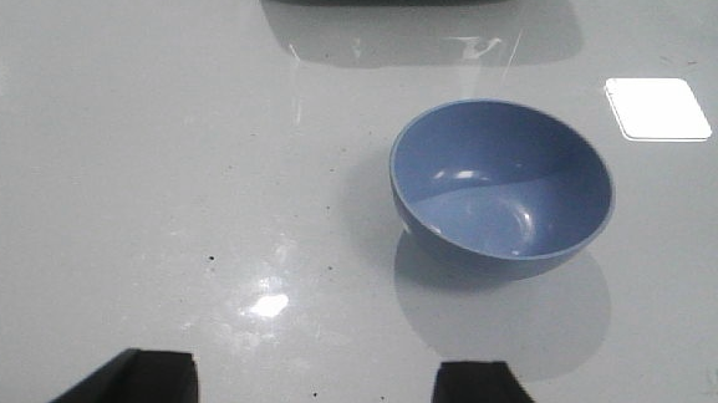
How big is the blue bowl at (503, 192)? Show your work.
True span ≈ 13.2 cm
Edge pixels: (392, 153), (604, 224)
Span in pixels = √((604 - 392)² + (224 - 153)²) = 224 px
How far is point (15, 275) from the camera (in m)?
0.39
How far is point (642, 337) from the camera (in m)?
0.37
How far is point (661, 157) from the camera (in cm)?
46.1
